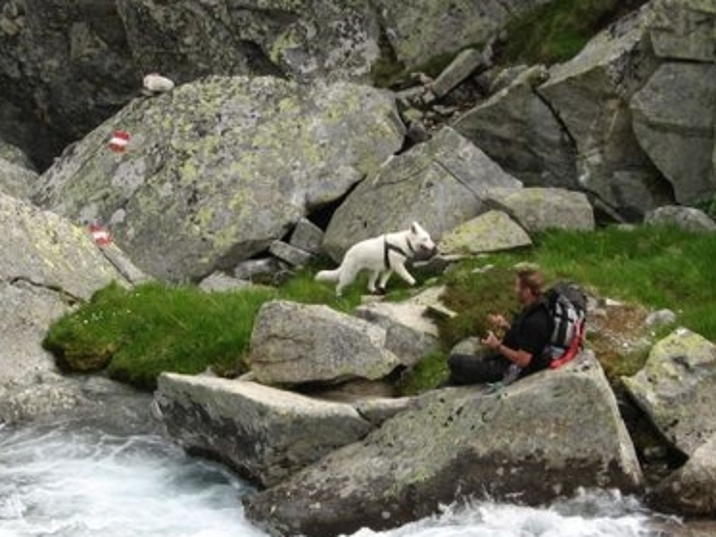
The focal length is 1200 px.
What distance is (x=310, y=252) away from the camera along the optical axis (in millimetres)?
29241

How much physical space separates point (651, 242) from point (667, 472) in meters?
8.14

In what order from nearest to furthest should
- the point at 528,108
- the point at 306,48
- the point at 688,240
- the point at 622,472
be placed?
the point at 622,472 < the point at 688,240 < the point at 528,108 < the point at 306,48

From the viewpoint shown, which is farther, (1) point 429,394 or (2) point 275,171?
(2) point 275,171

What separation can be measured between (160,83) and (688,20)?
1535 centimetres

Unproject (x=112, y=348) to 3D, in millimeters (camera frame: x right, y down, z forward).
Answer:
(-4944, 1602, 23946)

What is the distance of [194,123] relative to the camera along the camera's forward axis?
32.2 metres

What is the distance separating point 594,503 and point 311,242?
44.3ft

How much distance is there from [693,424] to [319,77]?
19787 millimetres

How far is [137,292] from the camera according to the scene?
84.3ft

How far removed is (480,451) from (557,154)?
1363 cm

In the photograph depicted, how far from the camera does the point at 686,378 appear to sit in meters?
19.0

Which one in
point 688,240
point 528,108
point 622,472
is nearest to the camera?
point 622,472

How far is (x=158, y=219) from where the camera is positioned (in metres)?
30.7

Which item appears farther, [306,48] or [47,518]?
[306,48]

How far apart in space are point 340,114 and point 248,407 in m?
13.7

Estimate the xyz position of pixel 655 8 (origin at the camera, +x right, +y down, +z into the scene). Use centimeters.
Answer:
(667, -584, 2774)

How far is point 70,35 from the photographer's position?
38791mm

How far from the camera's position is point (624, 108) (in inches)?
1115

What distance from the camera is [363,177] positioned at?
99.0 feet

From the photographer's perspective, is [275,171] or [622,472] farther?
[275,171]

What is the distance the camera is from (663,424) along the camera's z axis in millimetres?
18609

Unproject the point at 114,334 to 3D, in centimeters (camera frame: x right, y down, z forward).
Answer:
(-496, 135, 2420)
